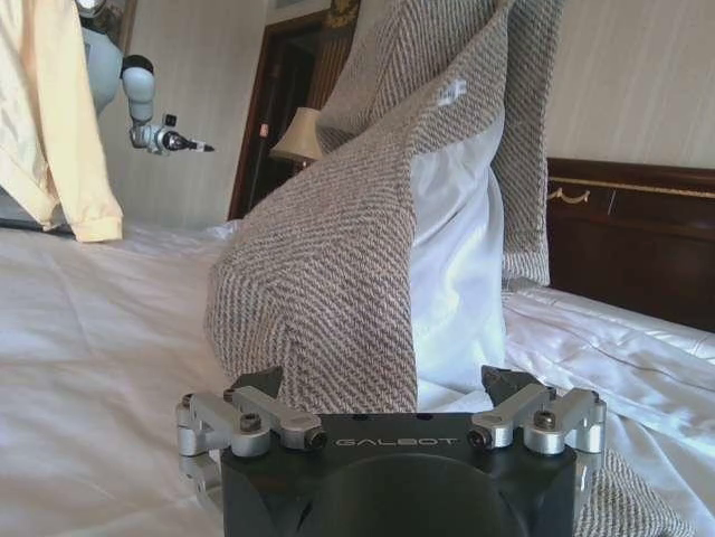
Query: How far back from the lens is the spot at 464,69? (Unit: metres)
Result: Roughly 0.33m from the viewpoint.
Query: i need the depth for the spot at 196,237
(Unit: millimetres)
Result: About 1492mm.
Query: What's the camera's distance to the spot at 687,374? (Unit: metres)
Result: Estimated at 0.77m.
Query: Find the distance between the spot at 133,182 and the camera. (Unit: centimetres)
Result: 328cm.
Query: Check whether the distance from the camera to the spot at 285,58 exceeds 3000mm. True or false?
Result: True
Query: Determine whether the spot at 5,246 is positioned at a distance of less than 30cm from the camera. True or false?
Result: False
